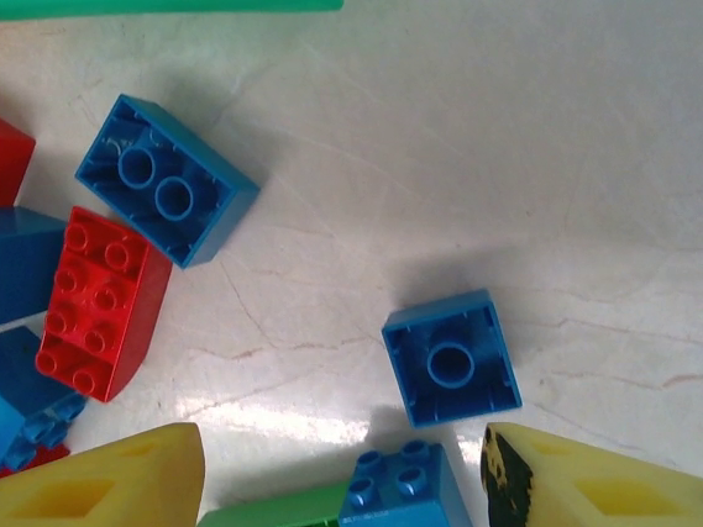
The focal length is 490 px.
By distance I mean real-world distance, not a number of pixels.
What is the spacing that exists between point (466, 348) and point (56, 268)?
14.6cm

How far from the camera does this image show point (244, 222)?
0.17 metres

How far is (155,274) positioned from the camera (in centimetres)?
16.5

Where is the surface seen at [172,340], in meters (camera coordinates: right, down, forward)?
(-0.068, 0.029, 0.180)

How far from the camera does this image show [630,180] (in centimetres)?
14.2

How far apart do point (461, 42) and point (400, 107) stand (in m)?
0.03

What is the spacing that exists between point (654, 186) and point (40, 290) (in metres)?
0.20

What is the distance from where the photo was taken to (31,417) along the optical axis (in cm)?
16.4

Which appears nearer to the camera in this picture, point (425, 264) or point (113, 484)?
point (113, 484)

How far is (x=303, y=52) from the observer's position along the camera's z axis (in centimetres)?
15.5

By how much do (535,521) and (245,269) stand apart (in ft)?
0.41

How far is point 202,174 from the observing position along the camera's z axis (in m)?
0.15

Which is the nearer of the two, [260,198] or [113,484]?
[113,484]

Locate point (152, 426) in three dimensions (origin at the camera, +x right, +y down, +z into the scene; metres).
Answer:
(-0.079, 0.065, 0.188)

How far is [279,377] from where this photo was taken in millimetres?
174

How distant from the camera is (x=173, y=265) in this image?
0.17 m

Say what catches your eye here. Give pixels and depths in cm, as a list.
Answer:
- blue brick (451, 359): 14.4 cm
- worktop (562, 153): 14.4 cm

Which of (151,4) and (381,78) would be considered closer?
(151,4)
